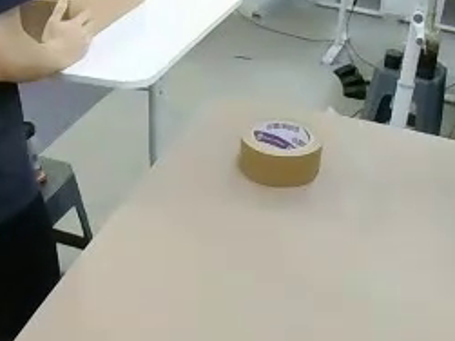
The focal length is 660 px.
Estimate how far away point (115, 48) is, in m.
1.211
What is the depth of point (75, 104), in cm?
282.9
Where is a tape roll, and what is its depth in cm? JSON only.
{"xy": [278, 149], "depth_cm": 83.0}
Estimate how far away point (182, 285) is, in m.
0.682
